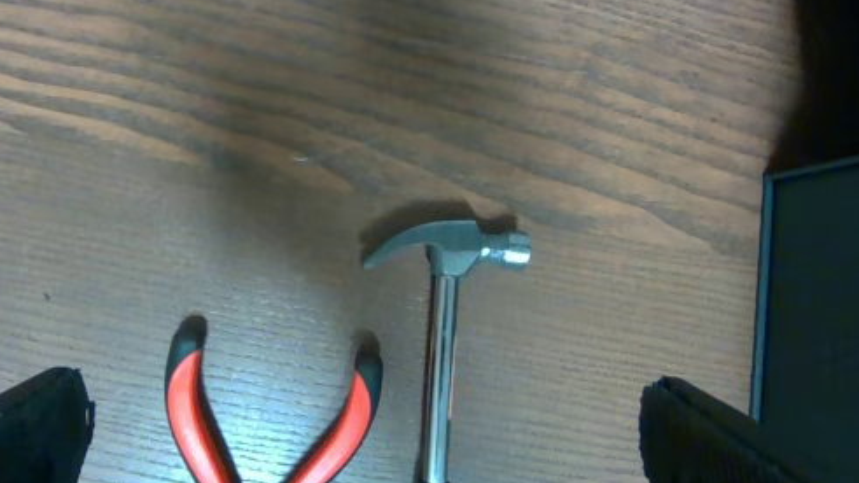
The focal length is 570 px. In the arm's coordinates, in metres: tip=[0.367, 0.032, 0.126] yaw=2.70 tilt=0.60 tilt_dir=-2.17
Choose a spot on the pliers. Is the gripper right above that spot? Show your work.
Pliers: pixel (202, 448)
Going straight down, the gripper lands at: (327, 332)
Gap right in the picture: about -0.046 m
Gap up in the picture: about -0.041 m
Picture right, in the arm's axes = (cos(yaw), sin(yaw)) = (cos(2.70), sin(2.70)) = (-0.904, 0.427)
Picture up, in the arm's axes = (-sin(yaw), cos(yaw)) = (-0.427, -0.904)
Move = gap right * picture right + gap up * picture up = -0.046 * (-0.904, 0.427) + (-0.041) * (-0.427, -0.904) = (0.059, 0.017) m
Target = tip + move = (0.367, 0.032) + (0.059, 0.017) = (0.426, 0.049) m
Length of the move = sqrt(0.059^2 + 0.017^2) = 0.061 m
Lined up (within 0.02 m)? 0.061 >= 0.02, so no
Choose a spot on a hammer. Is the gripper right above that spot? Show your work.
Hammer: pixel (462, 247)
Going straight down, the gripper lands at: (327, 332)
Gap right in the picture: about 0.053 m
Gap up in the picture: about 0.035 m
Picture right, in the arm's axes = (cos(yaw), sin(yaw)) = (cos(2.70), sin(2.70)) = (-0.904, 0.427)
Picture up, in the arm's axes = (-sin(yaw), cos(yaw)) = (-0.427, -0.904)
Move = gap right * picture right + gap up * picture up = 0.053 * (-0.904, 0.427) + 0.035 * (-0.427, -0.904) = (-0.063, -0.009) m
Target = tip + move = (0.367, 0.032) + (-0.063, -0.009) = (0.304, 0.023) m
Length of the move = sqrt((-0.063)^2 + (-0.009)^2) = 0.064 m
Lined up (within 0.02 m)? 0.064 >= 0.02, so no
